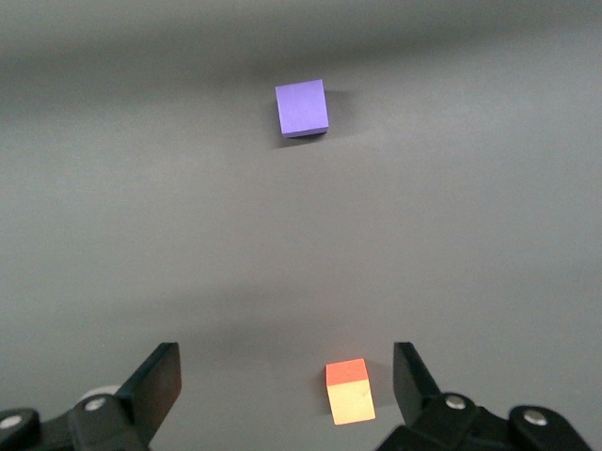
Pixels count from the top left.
Please report the distance between the lens and point x=68, y=266. [cm] Number only. -> 56.6
Let me know the depth of point x=50, y=129. [cm] Number only. -> 53.8
What's the 3D distance point x=182, y=376 to point x=68, y=266 (cm)? Number only. -> 25.0
point x=182, y=376 further than 80 cm from cam -> no
what is distance between point x=499, y=73 and point x=50, y=129
[cm] Number only. -> 65.8
